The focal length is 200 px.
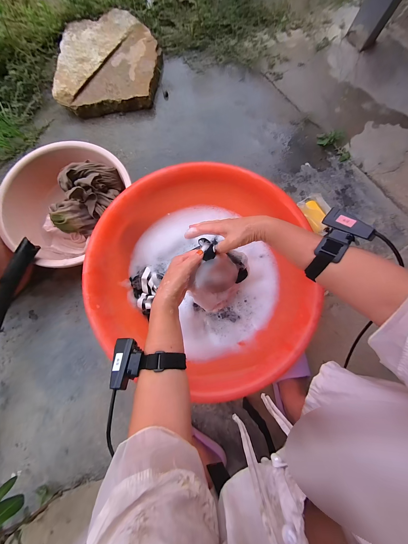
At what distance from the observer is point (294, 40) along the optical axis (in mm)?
756

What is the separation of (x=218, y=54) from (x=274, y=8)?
299 mm

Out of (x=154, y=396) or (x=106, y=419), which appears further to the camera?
(x=106, y=419)

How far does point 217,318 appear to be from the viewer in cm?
56.2

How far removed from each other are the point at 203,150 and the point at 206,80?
12.49 inches

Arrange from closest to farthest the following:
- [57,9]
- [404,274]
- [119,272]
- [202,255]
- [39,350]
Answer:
[404,274], [202,255], [119,272], [39,350], [57,9]

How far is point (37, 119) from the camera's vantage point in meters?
0.763

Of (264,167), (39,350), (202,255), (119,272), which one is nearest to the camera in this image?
(202,255)

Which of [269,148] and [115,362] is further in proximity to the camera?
[269,148]

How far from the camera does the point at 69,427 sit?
21.45 inches

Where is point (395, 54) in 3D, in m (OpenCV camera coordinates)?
(0.697, -0.793, 0.727)

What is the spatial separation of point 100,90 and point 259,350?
98.8cm

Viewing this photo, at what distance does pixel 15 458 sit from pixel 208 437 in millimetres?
520

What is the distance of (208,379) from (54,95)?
1.029 meters

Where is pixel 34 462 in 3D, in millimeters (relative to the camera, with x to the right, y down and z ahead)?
(-459, 517, 542)

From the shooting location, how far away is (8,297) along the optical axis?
0.481 m

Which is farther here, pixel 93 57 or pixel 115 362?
pixel 93 57

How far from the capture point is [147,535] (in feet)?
0.527

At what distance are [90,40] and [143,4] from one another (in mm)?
288

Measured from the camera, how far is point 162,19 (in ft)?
2.715

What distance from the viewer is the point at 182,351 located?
0.332 meters

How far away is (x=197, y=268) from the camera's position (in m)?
0.390

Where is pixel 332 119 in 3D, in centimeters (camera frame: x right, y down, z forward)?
(46.1, -54.7, 71.7)
